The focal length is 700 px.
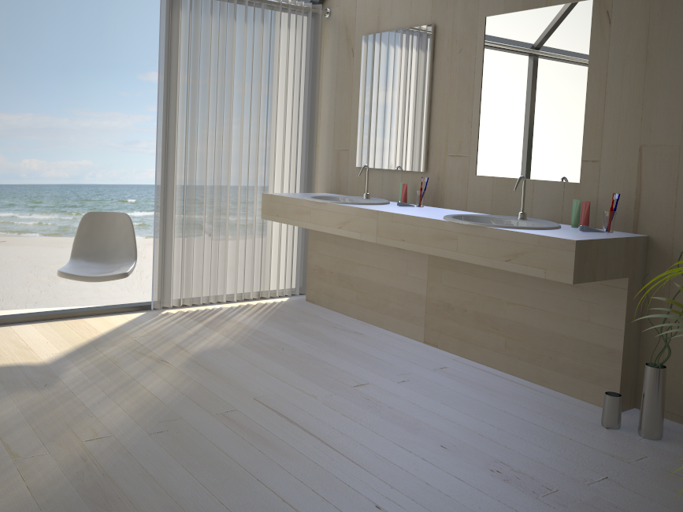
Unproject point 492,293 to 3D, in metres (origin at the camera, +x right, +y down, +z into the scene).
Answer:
(0.78, 0.19, 3.65)

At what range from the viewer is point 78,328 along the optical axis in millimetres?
3998

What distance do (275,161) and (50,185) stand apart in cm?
1024

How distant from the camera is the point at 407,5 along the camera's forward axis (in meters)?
4.21

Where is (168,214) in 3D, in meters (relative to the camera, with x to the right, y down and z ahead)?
(-1.10, -0.26, 4.39)

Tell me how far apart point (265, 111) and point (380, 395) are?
229cm

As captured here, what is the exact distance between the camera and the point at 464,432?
9.27 feet

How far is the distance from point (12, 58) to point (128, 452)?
12.5m

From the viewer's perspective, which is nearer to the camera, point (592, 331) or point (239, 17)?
point (592, 331)

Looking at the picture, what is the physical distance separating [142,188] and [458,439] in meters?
12.5

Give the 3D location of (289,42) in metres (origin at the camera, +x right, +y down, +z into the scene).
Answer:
(-0.36, -1.46, 4.68)

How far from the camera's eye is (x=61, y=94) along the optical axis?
43.6 ft

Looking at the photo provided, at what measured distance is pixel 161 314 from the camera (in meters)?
4.41

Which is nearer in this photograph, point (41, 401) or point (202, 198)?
point (41, 401)

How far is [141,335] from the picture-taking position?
12.9ft

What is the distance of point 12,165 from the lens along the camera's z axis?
13.1m

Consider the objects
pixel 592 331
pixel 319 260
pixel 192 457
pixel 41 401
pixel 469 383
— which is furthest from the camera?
pixel 319 260

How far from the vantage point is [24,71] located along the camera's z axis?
1293cm

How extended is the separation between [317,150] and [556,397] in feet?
8.29

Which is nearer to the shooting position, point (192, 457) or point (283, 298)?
point (192, 457)

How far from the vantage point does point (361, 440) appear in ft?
8.83

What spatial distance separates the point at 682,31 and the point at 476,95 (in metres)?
1.14

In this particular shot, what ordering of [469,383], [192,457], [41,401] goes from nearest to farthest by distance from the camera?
1. [192,457]
2. [41,401]
3. [469,383]
